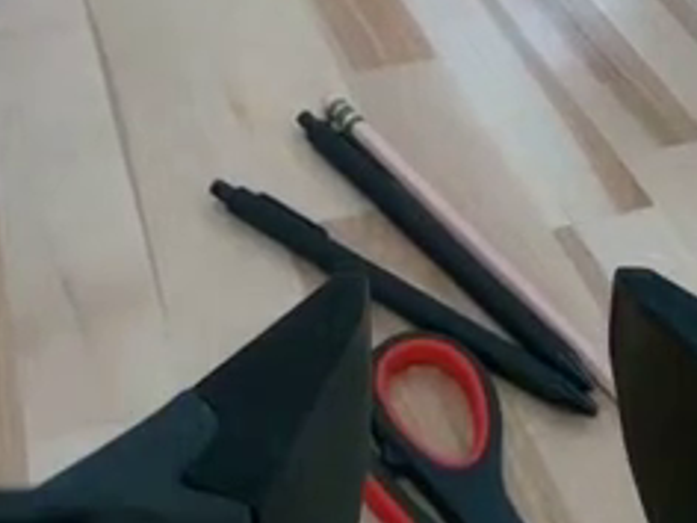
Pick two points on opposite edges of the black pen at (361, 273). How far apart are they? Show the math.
Real size ≈ 14.4 cm
Edge pixels: (213, 183), (591, 413)
Apparent size = √((591 − 213)² + (413 − 183)²) = 442 px
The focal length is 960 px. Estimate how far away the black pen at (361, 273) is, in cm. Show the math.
Distance from the camera = focal length × real size ÷ apparent size = 960 × 14.4 ÷ 442 = 31.3 cm
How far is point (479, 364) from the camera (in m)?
0.285
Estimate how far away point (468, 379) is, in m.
0.280
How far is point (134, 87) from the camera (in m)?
0.368
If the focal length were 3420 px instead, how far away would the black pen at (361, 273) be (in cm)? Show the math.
Distance from the camera = focal length × real size ÷ apparent size = 3420 × 14.4 ÷ 442 = 111.4 cm
